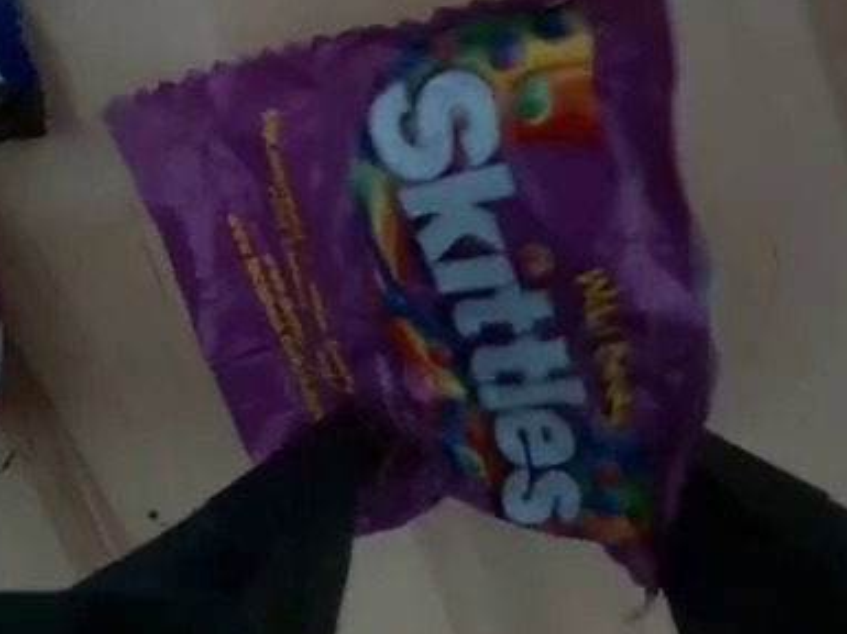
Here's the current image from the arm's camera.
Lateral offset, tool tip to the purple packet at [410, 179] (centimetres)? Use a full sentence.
To line the gripper up with the purple packet at [410, 179], it needs to move 1.1 centimetres to the left.
